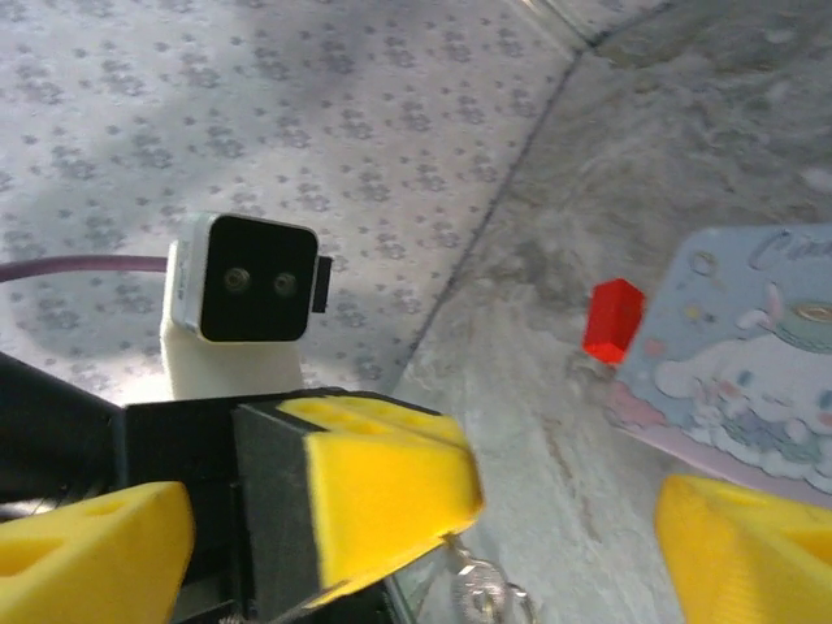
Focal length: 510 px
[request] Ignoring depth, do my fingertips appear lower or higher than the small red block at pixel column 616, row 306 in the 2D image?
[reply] The fingertips are lower in the 2D image.
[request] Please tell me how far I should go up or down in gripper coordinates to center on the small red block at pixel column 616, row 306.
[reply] You'd move 9.4 centimetres down.
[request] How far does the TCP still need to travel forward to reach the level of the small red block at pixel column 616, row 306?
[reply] Approx. 28.2 centimetres.
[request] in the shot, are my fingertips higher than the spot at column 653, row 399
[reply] No.
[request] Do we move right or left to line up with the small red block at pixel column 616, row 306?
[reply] Right, I think.
